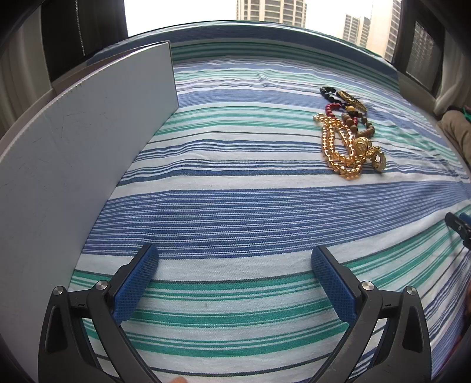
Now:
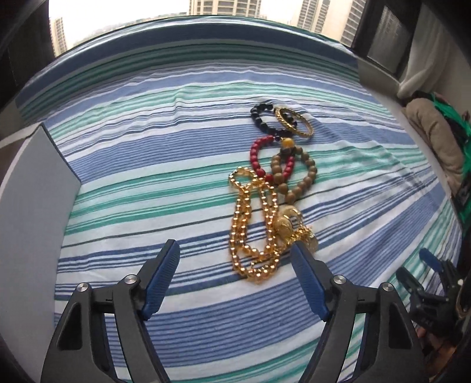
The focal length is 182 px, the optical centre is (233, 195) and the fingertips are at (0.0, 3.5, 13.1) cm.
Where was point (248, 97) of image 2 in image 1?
[315, 83]
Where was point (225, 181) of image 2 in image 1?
[311, 119]
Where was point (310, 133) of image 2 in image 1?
[365, 110]
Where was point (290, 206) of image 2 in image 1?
[361, 137]
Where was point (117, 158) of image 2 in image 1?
[217, 95]
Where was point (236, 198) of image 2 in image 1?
[321, 128]
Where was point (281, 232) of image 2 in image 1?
[359, 150]
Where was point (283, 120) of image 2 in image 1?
[345, 96]
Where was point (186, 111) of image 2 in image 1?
[270, 81]
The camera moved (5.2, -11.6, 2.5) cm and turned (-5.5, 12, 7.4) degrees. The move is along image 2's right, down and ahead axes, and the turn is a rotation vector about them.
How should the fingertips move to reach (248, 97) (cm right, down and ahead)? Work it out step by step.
Match in image 1: (315, 83)
Lens distortion: too large to triangulate
Depth by eye ≈ 28.7 cm
Right of the camera ≈ 2.5 cm
Down from the camera ≈ -17.2 cm
From the fingertips = (right, down, depth) - fingertips = (2.5, -17.2, 28.7) - (0.0, 3.5, 13.1) = (2.5, -20.7, 15.6) cm
Would closing now pinch that exact spot? no
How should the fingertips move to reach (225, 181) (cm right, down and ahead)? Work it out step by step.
Match in image 1: (311, 119)
Lens distortion: too large to triangulate
Depth by eye ≈ 18.9 cm
Right of the camera = (x - centre x) · depth / focal length = (225 - 233) · 18.9 / 182 = -0.8 cm
Down from the camera = (y - centre y) · depth / focal length = (181 - 195) · 18.9 / 182 = -1.5 cm
From the fingertips = (right, down, depth) - fingertips = (-0.8, -1.5, 18.9) - (0.0, 3.5, 13.1) = (-0.8, -5.0, 5.8) cm
Would closing now pinch that exact spot? no
